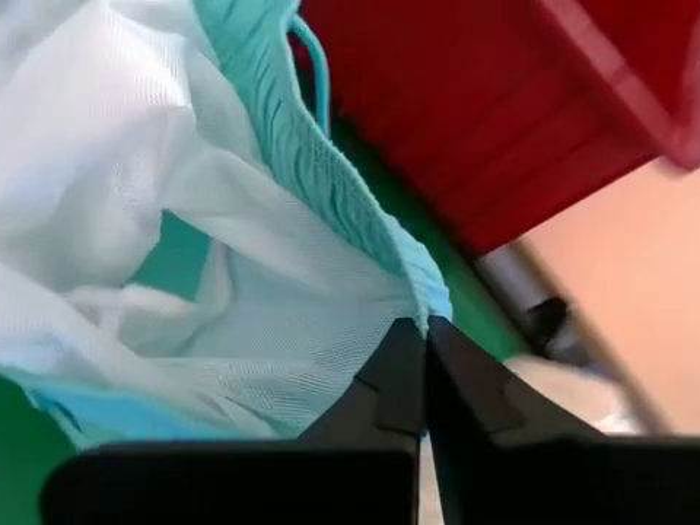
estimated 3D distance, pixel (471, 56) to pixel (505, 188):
12 cm
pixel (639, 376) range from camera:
52 cm
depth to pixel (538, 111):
35 cm
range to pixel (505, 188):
41 cm
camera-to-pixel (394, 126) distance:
45 cm
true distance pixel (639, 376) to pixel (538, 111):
36 cm
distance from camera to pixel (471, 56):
36 cm
